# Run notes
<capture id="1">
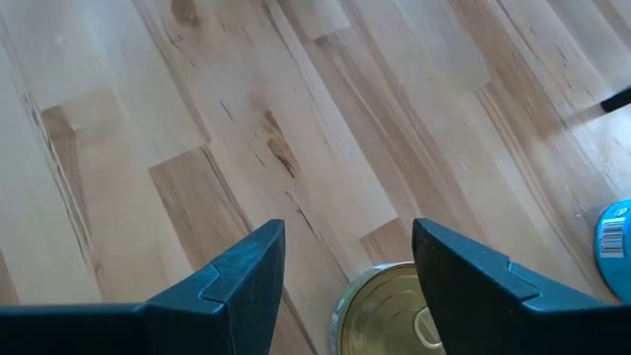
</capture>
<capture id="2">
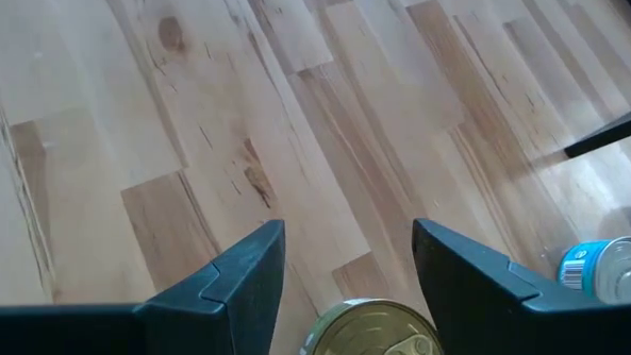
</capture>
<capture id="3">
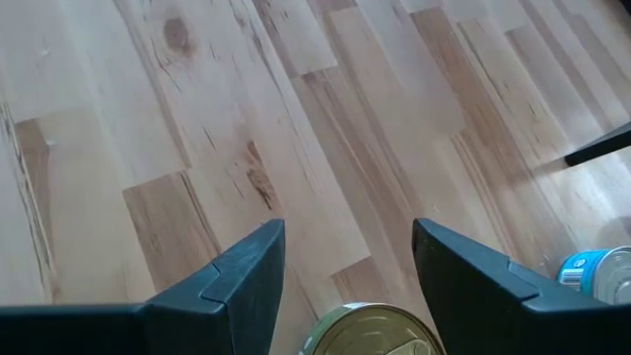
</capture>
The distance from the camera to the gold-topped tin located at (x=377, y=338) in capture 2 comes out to 18.9cm.
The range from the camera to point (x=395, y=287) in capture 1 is 18.9cm.
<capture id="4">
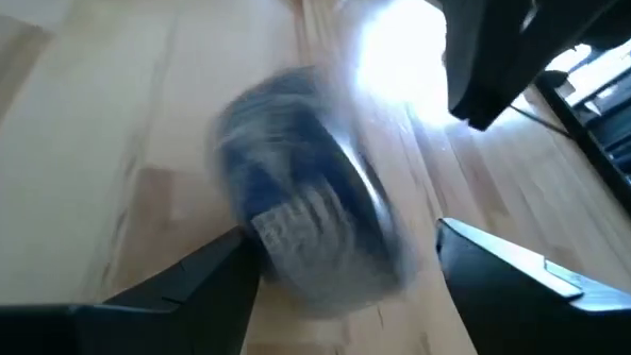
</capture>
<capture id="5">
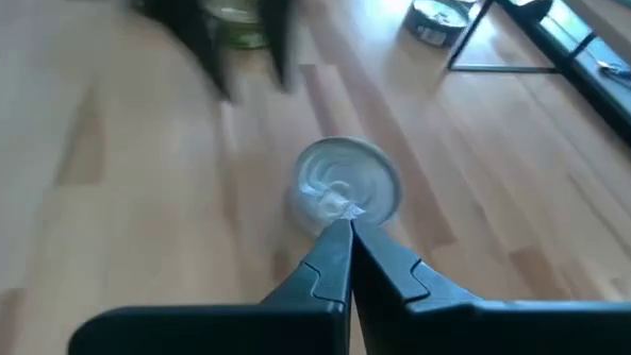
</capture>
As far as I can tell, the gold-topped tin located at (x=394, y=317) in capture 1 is 18.6cm from the camera.
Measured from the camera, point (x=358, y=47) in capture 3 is 28.5cm away.
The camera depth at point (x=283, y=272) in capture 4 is 9.2cm.
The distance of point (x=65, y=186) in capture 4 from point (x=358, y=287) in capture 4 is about 9.9cm.
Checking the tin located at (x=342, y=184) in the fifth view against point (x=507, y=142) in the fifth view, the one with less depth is the tin located at (x=342, y=184) in the fifth view.
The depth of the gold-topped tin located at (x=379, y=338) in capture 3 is 19.1cm.
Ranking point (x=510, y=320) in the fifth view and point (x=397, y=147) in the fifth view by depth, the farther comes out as point (x=397, y=147) in the fifth view.
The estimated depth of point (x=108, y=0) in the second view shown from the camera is 24.8cm.
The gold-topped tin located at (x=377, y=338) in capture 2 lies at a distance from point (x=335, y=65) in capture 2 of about 19.7cm.
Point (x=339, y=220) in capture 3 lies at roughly 23.9cm from the camera.
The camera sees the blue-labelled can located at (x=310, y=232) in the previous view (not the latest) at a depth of 9.0cm.
